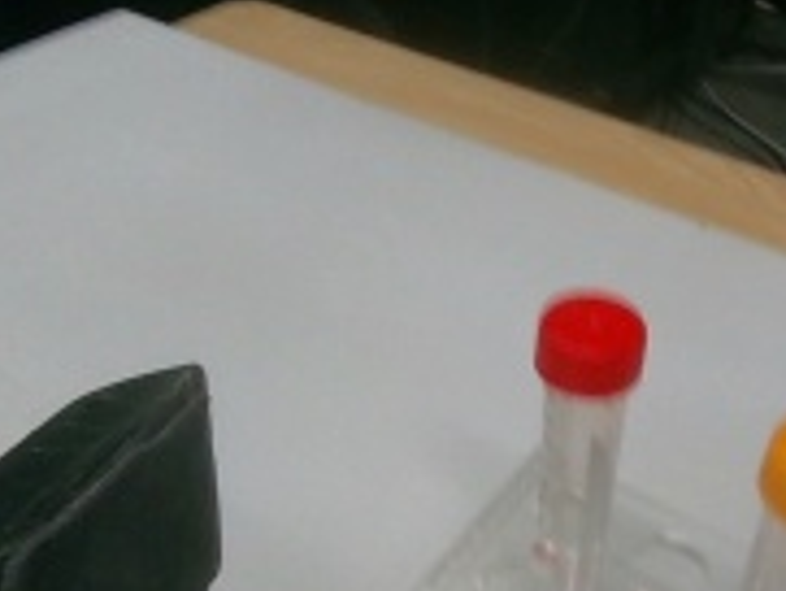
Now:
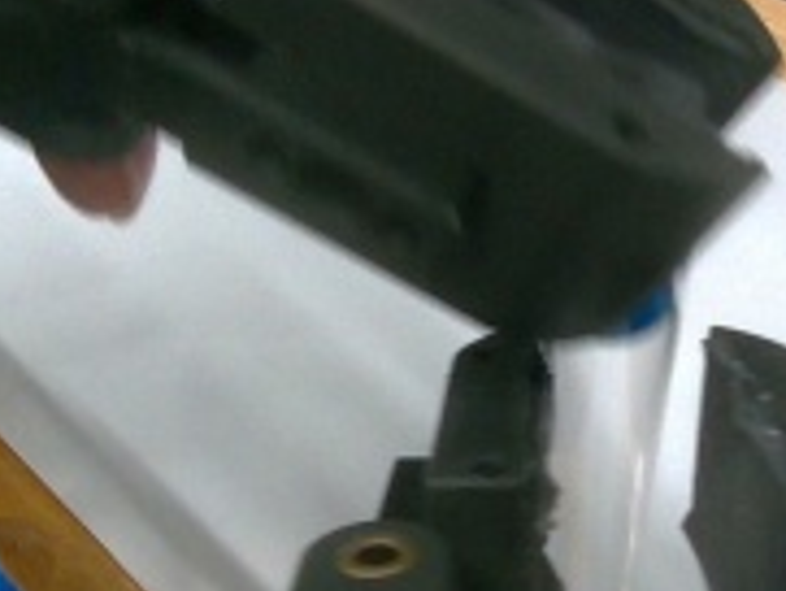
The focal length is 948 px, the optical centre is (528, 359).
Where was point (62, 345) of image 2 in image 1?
out of view
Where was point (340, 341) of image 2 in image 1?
hidden
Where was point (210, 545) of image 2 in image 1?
out of view
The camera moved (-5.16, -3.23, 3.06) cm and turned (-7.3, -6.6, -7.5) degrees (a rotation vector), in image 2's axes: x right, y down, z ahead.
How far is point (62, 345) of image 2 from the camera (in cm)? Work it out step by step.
In image 1: out of view, so can't triangulate
Depth ≈ 30.6 cm
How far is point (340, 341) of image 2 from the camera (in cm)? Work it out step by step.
In image 1: hidden, so can't triangulate
Depth ≈ 31.2 cm
